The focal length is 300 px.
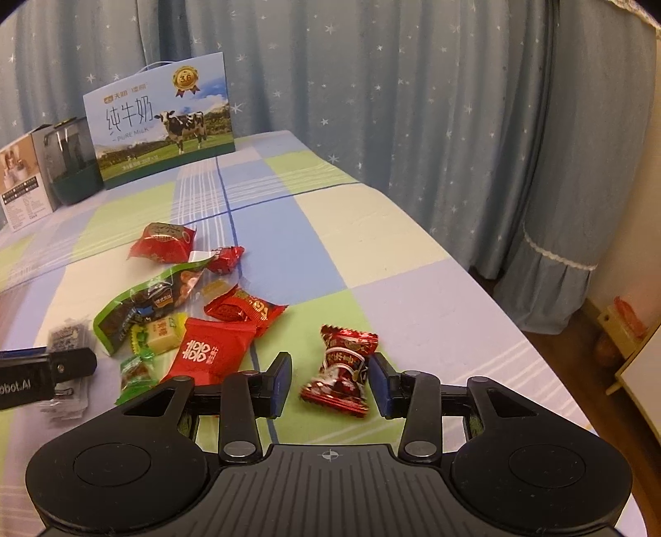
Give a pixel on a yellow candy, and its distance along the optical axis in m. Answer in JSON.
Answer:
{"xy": [160, 334], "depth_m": 0.186}

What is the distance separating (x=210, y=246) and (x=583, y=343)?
1522mm

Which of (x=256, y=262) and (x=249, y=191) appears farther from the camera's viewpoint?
(x=249, y=191)

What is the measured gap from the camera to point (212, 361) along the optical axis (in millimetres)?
155

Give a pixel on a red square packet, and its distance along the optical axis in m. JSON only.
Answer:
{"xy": [214, 350], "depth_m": 0.161}

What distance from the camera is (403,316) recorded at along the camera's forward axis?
20.7 cm

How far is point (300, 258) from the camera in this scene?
0.860 feet

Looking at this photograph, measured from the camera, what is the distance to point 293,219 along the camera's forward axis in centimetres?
31.2

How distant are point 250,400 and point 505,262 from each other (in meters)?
1.47

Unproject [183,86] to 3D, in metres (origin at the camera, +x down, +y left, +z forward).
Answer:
(-0.355, 0.259, 0.420)

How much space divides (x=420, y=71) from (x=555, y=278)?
2.891 ft

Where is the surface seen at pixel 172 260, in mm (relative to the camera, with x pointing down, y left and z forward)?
(-24, 146, 262)

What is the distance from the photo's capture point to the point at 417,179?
101.8 centimetres

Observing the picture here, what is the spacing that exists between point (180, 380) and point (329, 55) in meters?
0.82

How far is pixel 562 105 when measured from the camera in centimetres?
67.2

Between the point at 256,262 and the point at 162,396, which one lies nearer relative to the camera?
the point at 162,396

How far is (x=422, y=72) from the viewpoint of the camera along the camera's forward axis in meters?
0.76

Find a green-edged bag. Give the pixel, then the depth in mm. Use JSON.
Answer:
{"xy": [153, 302], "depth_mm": 197}

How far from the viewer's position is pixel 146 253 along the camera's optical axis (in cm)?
24.6

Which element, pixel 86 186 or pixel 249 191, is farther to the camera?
pixel 86 186

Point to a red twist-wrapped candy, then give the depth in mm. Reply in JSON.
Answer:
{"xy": [343, 369], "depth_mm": 146}
